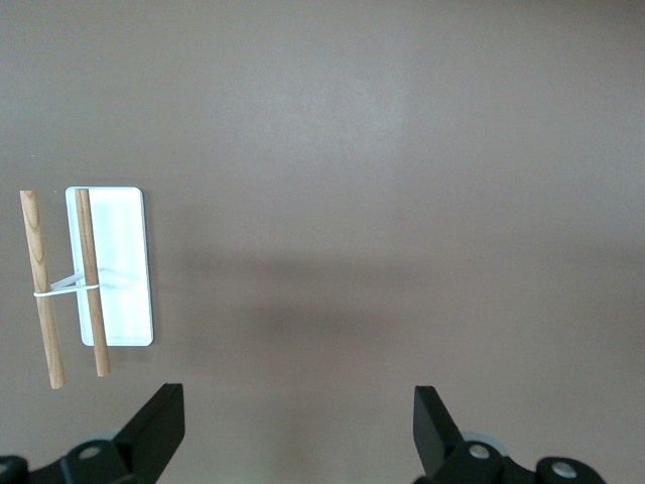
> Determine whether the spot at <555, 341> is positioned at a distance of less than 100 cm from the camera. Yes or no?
Yes
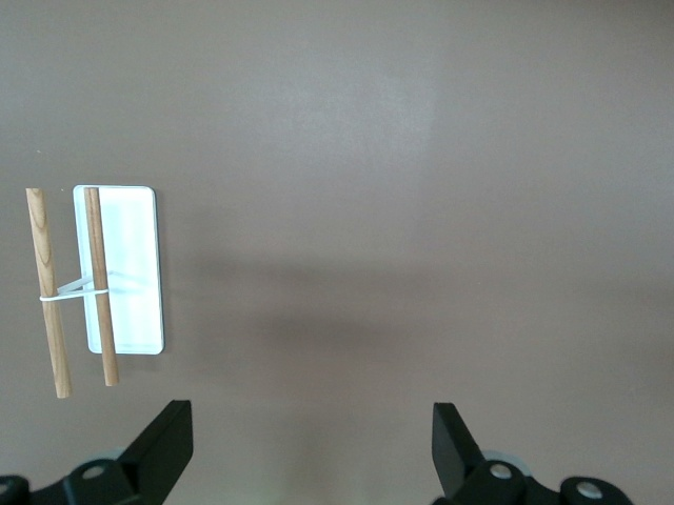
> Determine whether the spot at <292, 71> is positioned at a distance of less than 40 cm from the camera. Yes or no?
No
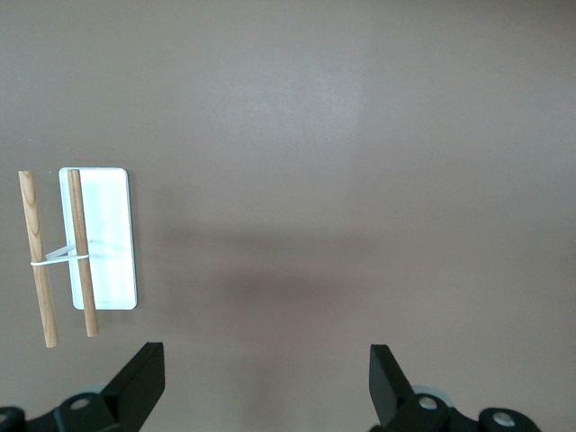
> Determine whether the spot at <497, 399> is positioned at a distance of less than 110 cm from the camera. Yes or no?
Yes
